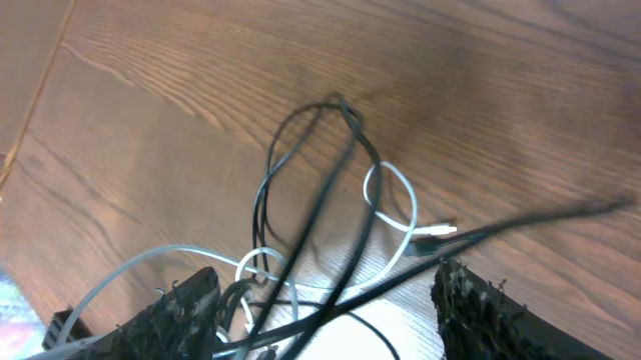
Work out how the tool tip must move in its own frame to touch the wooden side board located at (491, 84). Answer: 6.4 in to the right, 1.0 in up and 9.6 in forward
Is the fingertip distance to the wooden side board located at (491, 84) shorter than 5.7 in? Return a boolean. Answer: false
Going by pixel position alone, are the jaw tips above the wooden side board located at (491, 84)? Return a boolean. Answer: false
